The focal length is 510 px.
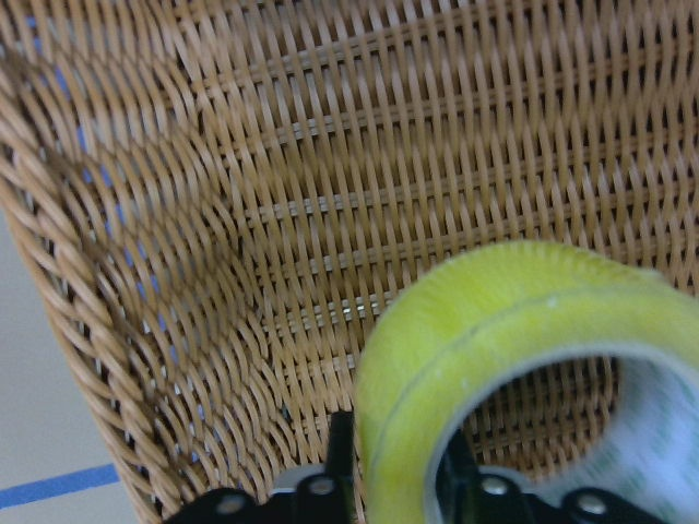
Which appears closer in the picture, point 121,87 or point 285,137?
point 121,87

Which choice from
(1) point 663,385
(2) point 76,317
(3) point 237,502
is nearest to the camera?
(3) point 237,502

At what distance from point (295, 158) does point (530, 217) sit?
0.279 ft

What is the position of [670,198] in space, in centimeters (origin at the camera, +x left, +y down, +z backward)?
(-11.0, -2.3, -17.5)

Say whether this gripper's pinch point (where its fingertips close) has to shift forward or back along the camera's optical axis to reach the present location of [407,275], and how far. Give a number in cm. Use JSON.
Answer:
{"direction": "forward", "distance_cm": 2.7}

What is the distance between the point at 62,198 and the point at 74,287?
0.023m

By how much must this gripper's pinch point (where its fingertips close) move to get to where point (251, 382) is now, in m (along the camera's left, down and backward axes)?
(0.050, -0.013, -0.029)

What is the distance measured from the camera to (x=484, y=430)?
8.06 inches

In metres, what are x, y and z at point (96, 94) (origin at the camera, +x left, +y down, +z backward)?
(0.073, -0.049, -0.145)

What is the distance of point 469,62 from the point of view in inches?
6.52

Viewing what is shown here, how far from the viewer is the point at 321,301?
190 mm

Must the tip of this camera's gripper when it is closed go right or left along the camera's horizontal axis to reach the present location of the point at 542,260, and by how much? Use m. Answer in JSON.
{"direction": "right", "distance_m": 0.042}

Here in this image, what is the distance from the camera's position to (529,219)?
0.589 feet

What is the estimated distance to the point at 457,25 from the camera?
0.530 feet

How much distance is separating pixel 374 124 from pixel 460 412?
0.097 metres

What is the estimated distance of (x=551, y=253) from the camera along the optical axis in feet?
0.491

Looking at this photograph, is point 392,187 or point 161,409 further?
point 392,187

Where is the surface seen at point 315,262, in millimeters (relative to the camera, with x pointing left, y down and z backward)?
(14, -1, -186)

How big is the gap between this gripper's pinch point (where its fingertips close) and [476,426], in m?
0.058

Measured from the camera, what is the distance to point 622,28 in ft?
0.526

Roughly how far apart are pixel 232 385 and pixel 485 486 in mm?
102

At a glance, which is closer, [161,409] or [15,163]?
[15,163]

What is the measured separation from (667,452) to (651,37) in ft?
0.446

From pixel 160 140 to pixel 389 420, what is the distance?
0.362 ft

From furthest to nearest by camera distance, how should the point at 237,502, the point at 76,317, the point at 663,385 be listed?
the point at 663,385
the point at 76,317
the point at 237,502

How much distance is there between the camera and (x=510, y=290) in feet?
0.448

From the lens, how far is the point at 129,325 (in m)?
0.144
